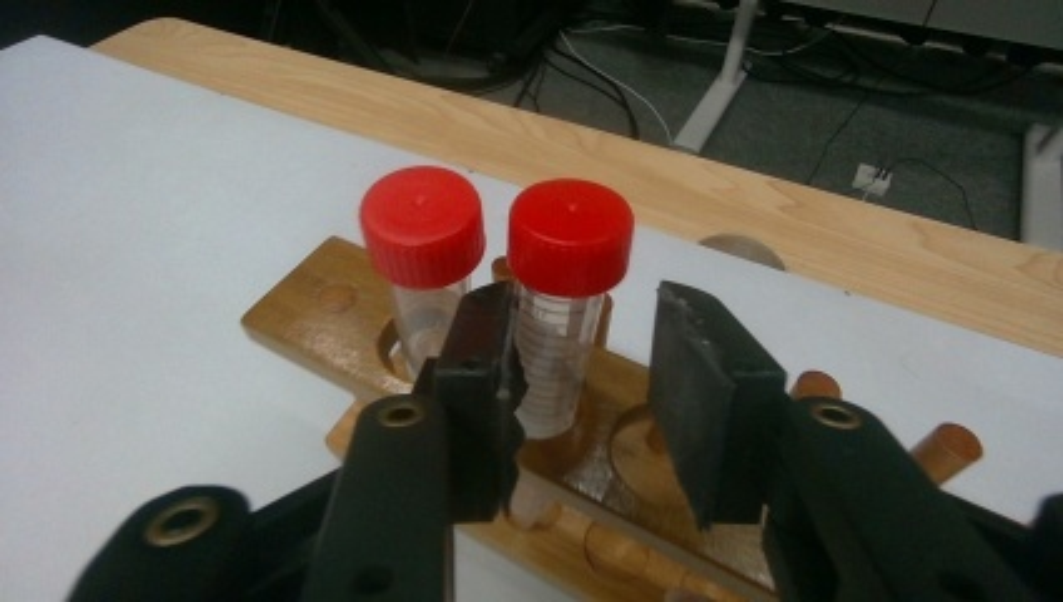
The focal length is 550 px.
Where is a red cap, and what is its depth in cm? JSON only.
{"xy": [422, 219], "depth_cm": 8.9}
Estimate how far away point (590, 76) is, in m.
1.62
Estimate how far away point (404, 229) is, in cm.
8.8
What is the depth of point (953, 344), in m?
0.23
